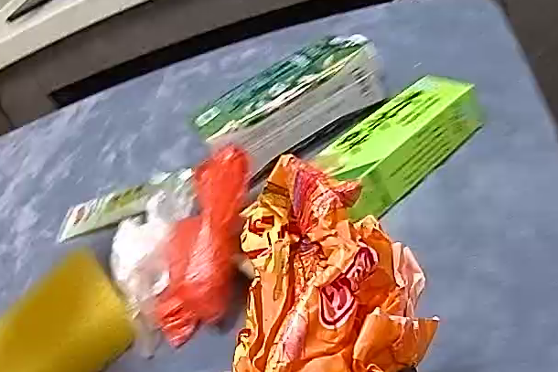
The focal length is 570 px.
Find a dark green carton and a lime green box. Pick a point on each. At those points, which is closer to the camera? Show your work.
Dark green carton: at (298, 90), depth ≈ 33.8 cm
Lime green box: at (408, 141), depth ≈ 30.0 cm
Compare the depths: 30.0 < 33.8
Answer: lime green box
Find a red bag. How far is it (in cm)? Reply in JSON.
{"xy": [202, 250], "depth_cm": 27.6}
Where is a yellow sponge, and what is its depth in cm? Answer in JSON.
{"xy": [42, 351], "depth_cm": 28.3}
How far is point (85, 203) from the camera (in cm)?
41.9
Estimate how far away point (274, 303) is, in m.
0.125
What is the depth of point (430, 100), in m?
0.317
